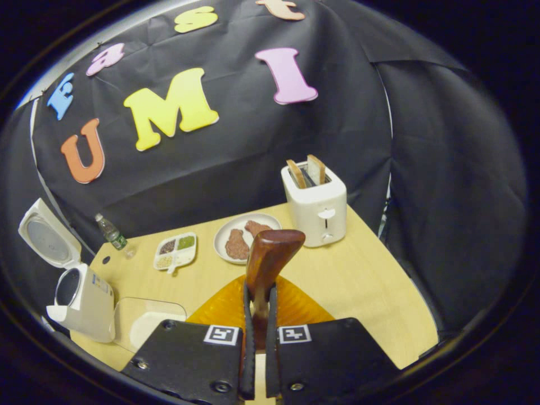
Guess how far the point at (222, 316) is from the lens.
0.079 m.

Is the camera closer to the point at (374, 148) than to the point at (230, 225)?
No.

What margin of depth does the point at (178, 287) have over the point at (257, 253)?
0.284 m.

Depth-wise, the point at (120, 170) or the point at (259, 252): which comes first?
The point at (259, 252).

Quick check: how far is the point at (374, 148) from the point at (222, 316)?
0.846 m.

